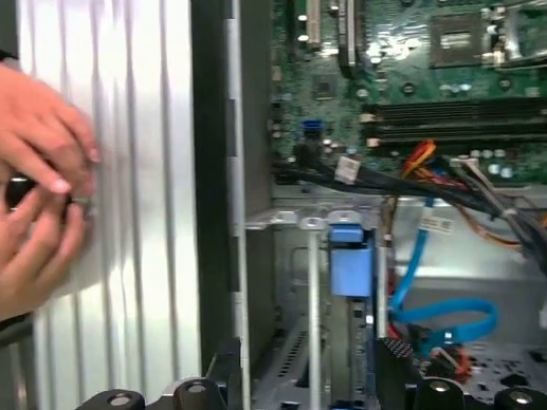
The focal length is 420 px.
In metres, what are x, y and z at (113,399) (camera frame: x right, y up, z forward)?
(-0.039, -0.048, 0.104)

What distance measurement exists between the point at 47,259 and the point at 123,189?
98 mm

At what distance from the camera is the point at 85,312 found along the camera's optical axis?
0.47m

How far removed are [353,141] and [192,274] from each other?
0.21 metres

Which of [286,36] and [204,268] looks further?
[286,36]

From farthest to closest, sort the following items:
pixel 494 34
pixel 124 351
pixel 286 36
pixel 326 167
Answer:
pixel 124 351 → pixel 286 36 → pixel 494 34 → pixel 326 167

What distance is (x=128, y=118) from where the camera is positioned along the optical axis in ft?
1.43

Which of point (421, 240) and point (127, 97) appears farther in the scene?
point (127, 97)

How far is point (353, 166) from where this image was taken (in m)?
0.29

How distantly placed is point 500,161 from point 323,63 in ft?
0.56

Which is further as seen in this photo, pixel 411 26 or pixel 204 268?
pixel 411 26

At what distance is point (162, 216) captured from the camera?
17.16 inches

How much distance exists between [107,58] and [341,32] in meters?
0.27

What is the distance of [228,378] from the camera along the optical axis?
0.392ft

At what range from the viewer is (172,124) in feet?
1.39

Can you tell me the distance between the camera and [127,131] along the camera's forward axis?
0.44m

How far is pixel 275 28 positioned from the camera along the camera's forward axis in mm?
373

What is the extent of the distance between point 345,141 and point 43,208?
0.970ft

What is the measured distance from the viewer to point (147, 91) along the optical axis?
42.8cm

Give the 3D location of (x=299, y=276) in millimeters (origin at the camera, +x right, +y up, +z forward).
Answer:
(25, -67, 397)

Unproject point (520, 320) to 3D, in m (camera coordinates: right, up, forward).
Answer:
(0.212, -0.100, 0.356)

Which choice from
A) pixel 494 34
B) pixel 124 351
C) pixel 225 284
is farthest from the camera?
pixel 124 351

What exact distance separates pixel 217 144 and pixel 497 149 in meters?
0.23
